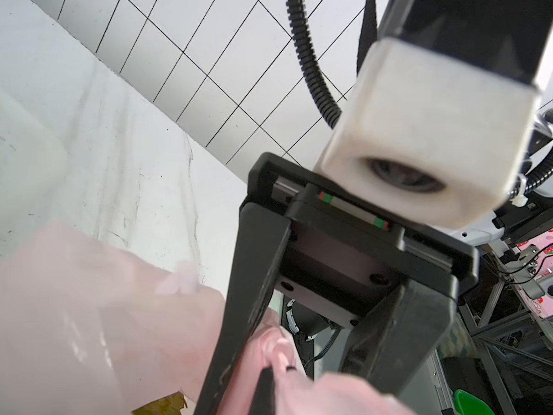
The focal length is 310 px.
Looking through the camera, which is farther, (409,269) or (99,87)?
(99,87)

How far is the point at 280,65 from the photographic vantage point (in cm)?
59.2

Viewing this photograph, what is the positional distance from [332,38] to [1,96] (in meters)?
0.492

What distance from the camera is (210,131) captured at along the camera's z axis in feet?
2.220

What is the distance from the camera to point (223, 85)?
62.2cm

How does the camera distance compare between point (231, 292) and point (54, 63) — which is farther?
point (54, 63)

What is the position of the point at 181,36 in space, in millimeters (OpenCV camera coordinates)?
(-181, -306, 581)

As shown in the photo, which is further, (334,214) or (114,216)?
(114,216)

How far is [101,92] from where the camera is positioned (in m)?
0.514

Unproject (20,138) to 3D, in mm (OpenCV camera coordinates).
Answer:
(-230, -58, 271)

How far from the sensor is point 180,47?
0.592 m

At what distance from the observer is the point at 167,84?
0.633m

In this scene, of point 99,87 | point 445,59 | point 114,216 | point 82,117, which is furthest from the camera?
point 99,87

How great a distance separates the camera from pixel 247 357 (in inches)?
4.33

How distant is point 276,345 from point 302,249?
4.1 centimetres

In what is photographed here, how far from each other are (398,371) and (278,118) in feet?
1.924

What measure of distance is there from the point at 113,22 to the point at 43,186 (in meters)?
0.467

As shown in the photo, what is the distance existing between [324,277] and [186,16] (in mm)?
582

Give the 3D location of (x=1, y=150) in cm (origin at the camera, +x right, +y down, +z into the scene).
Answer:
(-25.2, -4.8, 27.5)

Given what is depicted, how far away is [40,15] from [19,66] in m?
0.152

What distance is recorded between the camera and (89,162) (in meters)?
0.418

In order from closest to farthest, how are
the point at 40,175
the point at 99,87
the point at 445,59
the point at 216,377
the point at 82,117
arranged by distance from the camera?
the point at 445,59, the point at 216,377, the point at 40,175, the point at 82,117, the point at 99,87

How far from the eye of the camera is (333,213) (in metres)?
0.129
